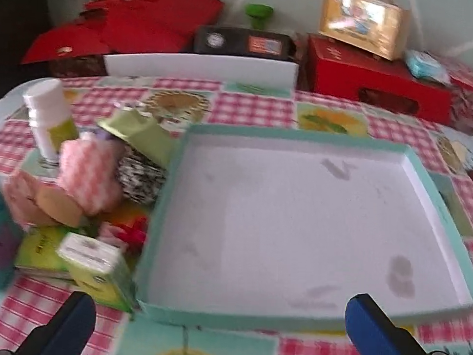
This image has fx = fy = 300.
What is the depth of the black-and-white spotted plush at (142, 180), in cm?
29.3
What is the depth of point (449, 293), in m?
0.215
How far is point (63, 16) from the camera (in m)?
0.771
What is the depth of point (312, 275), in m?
0.240
